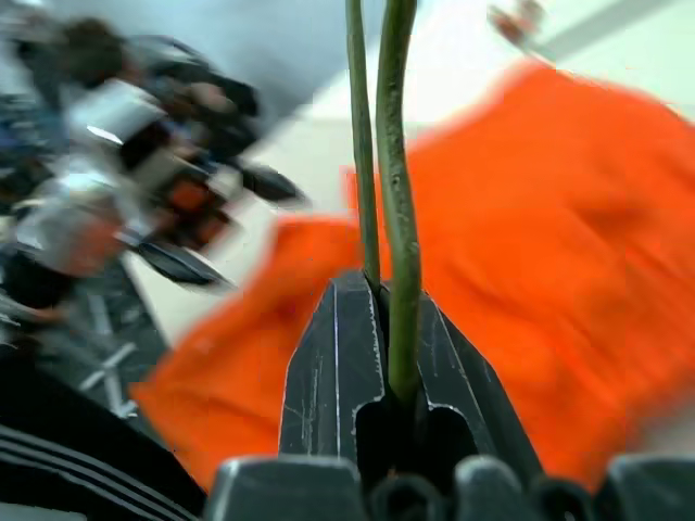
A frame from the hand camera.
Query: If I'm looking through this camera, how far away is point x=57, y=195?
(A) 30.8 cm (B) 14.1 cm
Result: (A)
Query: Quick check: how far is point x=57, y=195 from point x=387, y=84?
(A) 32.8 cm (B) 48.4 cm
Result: (A)
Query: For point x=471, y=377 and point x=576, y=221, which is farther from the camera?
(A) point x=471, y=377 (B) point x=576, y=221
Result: (B)
